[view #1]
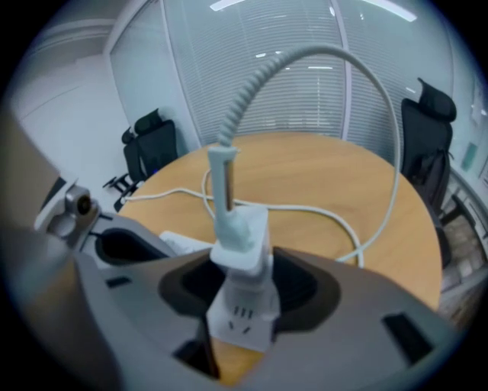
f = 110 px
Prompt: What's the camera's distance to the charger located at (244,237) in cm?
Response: 5.8

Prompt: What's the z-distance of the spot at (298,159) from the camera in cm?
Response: 32.6

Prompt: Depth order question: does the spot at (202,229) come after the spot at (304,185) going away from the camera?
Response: no

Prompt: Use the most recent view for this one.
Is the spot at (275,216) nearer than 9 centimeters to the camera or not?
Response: no

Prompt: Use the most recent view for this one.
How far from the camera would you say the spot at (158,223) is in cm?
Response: 21.4

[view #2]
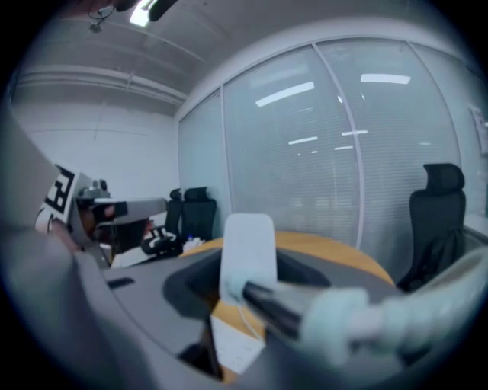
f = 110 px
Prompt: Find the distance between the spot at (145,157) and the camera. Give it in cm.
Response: 147.6

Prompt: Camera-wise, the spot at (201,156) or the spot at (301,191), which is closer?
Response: spot at (301,191)

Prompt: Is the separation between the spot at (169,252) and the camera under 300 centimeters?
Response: yes

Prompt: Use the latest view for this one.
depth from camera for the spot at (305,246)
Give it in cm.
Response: 58.5

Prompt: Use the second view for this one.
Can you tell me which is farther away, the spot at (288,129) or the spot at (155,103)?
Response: spot at (155,103)

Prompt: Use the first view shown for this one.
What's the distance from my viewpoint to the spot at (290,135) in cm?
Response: 56.2

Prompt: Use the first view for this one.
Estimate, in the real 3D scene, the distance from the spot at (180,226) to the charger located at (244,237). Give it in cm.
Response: 19.5

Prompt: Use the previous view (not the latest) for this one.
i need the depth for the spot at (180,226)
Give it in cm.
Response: 20.0

